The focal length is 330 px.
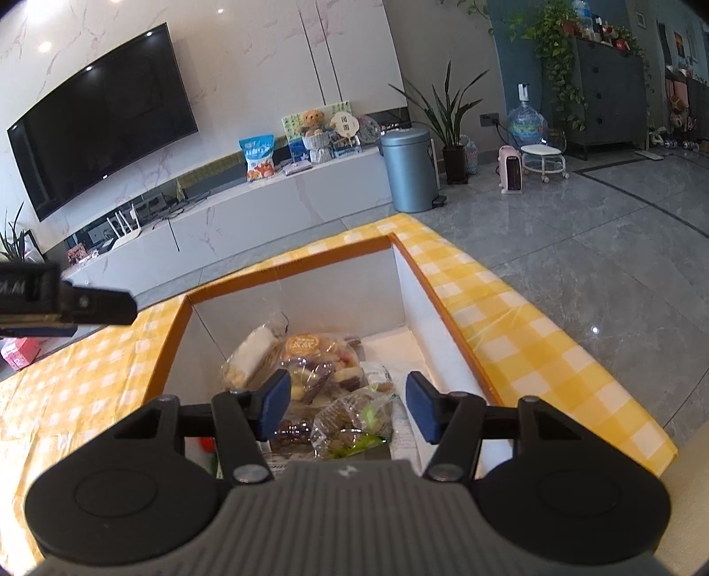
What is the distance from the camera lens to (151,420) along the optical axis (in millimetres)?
73

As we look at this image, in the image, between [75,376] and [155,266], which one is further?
[155,266]

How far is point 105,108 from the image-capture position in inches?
48.93

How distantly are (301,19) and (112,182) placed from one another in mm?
1460

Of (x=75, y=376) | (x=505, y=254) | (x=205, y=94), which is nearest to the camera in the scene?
(x=75, y=376)

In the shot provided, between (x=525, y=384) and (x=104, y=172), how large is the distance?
6.952 feet

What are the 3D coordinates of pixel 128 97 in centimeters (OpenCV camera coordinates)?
(-120.2, -109.5, 126.0)

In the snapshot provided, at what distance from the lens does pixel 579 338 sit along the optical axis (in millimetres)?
785

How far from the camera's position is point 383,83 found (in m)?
1.69

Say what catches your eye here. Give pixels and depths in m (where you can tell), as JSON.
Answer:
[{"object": "orange label", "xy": [306, 349], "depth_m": 0.282}, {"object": "pink packet", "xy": [19, 354]}, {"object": "orange-rimmed cardboard box", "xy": [288, 262]}]

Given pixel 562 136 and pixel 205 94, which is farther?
pixel 562 136

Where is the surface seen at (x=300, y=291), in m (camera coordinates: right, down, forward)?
(-0.050, -0.007, 0.331)

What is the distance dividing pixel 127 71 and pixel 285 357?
6.361 ft

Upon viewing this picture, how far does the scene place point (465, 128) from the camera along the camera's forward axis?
77.35 inches

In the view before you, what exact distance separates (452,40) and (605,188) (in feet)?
4.40

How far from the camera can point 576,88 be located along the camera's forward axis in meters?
1.64

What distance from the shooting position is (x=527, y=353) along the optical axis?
29.6 centimetres

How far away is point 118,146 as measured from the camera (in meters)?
1.39
